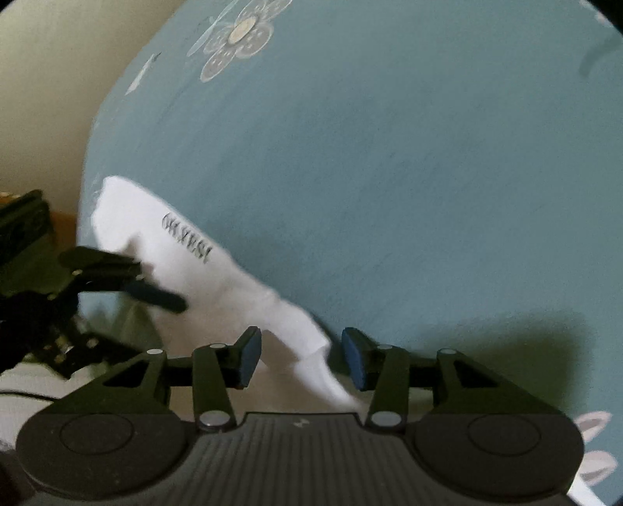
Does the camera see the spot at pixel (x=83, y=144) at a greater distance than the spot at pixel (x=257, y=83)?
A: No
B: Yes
B
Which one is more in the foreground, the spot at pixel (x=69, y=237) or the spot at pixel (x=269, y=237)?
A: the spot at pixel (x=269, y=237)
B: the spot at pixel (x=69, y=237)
A
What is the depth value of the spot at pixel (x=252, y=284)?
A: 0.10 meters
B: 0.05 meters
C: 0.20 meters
C
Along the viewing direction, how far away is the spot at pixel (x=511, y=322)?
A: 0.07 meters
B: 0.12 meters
B
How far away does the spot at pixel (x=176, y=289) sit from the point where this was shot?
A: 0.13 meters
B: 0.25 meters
B
